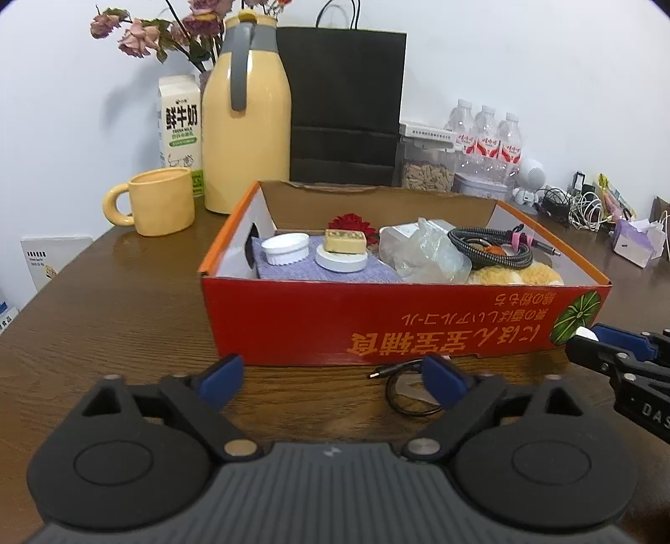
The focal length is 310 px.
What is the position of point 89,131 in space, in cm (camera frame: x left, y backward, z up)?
(63.9, -56.4, 39.0)

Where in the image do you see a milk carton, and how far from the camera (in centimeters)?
(180, 130), 45.0 centimeters

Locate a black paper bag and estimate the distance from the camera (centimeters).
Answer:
[344,105], 49.7 centimeters

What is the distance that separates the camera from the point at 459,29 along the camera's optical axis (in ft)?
1.582

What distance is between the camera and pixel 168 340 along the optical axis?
0.707 feet

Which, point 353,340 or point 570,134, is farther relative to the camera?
point 570,134

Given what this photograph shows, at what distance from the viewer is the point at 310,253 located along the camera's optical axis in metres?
0.268

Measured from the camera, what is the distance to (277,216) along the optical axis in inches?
14.87

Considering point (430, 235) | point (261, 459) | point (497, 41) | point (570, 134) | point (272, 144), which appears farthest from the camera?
point (570, 134)

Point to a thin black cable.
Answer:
[408,387]

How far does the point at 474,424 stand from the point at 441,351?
14.6 centimetres

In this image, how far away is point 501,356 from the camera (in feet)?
0.726

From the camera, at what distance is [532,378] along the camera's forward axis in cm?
20.0

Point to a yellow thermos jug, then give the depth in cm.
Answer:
(247, 121), 37.7 cm

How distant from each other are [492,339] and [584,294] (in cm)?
9.2

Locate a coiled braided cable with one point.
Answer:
(490, 251)

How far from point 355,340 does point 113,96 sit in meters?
0.813

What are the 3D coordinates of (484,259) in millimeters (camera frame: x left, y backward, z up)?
(-129, -243, 17)

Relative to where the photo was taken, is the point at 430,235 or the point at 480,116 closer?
the point at 430,235

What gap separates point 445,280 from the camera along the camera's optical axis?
0.228 metres

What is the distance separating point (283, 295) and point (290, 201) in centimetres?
22.7

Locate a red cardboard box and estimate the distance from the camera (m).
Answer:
(402, 322), 0.187 m

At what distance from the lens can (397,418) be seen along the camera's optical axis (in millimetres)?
174
